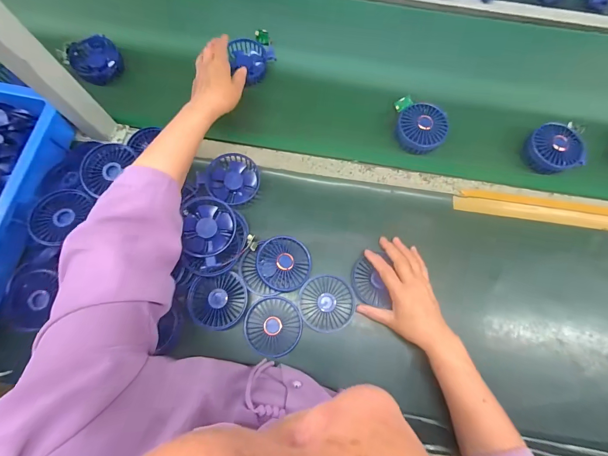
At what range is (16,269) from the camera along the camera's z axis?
461 millimetres

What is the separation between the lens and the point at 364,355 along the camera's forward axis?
0.456 meters

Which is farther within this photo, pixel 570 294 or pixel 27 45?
pixel 570 294

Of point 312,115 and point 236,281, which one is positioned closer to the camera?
point 236,281

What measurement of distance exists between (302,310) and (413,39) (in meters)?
0.618

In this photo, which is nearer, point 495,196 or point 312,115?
point 495,196

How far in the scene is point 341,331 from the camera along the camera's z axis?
46.9cm

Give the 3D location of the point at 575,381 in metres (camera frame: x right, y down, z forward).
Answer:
(0.408, 0.230, 0.460)

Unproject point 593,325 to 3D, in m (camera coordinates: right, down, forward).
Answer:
(0.452, 0.152, 0.479)

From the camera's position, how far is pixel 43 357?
232 millimetres

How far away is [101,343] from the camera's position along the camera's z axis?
10.47 inches

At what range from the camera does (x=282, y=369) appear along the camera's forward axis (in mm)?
402

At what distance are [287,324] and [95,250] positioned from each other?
288mm

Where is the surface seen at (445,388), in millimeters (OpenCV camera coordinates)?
(195, 221, 421)

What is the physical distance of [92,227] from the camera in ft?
0.967

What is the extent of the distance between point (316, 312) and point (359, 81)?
0.523 meters

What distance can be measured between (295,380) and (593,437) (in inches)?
17.61

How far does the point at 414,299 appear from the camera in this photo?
1.414 ft

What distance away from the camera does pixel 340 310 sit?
48.0cm

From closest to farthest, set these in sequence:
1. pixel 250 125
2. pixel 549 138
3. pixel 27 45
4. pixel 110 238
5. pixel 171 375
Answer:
1. pixel 171 375
2. pixel 110 238
3. pixel 27 45
4. pixel 549 138
5. pixel 250 125

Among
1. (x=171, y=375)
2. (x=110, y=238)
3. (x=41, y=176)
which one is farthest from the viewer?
(x=41, y=176)

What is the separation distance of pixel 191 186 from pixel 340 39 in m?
0.500

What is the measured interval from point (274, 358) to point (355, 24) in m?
0.702
